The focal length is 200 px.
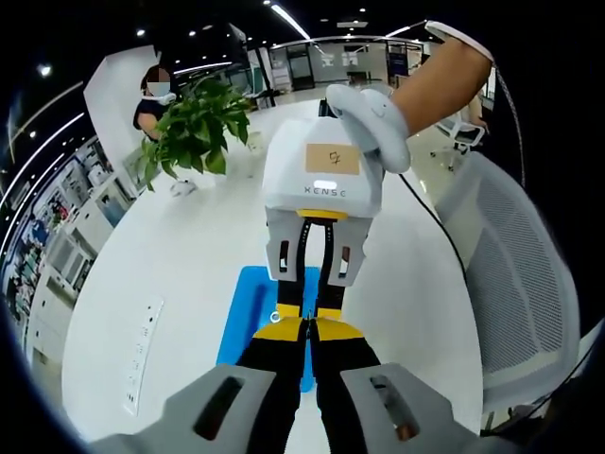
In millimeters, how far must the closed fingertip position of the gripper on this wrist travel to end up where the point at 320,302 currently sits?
47

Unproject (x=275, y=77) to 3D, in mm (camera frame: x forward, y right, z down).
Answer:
(4463, -905, -4306)

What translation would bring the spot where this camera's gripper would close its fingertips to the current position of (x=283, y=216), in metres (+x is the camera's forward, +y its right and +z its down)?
(0.039, -0.022, -0.068)

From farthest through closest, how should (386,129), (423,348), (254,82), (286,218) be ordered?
(254,82) → (423,348) → (286,218) → (386,129)

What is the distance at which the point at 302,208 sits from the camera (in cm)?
9.8

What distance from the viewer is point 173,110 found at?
42.3 cm

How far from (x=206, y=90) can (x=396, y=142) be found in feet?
1.887

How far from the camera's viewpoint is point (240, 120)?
0.460 m

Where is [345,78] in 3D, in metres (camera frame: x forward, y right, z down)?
(4.441, 1.082, -4.225)

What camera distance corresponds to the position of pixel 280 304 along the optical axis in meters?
0.163

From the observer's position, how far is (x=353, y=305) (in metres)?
0.275

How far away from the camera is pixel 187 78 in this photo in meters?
3.733

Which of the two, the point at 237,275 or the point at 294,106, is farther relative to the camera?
the point at 294,106

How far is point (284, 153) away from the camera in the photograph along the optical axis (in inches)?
3.85

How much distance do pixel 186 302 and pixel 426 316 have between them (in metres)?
0.417

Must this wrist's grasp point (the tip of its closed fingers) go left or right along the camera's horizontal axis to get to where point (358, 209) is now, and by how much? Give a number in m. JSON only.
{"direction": "right", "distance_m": 0.022}

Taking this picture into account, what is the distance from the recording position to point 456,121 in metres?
1.310

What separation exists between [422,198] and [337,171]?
407mm

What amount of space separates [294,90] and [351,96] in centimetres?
618.2

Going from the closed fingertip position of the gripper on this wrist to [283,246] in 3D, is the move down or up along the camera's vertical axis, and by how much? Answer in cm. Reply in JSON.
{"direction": "up", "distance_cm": 4.4}

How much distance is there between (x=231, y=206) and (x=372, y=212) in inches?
18.42

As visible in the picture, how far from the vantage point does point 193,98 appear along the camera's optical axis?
1.359ft

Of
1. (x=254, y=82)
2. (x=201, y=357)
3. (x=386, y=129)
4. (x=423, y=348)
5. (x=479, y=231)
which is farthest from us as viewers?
(x=254, y=82)

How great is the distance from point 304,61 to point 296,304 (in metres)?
6.155

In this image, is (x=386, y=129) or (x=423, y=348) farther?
(x=423, y=348)

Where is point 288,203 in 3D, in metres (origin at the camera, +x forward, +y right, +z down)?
(0.098, -0.009, -0.012)

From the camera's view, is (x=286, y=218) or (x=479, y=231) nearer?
(x=286, y=218)
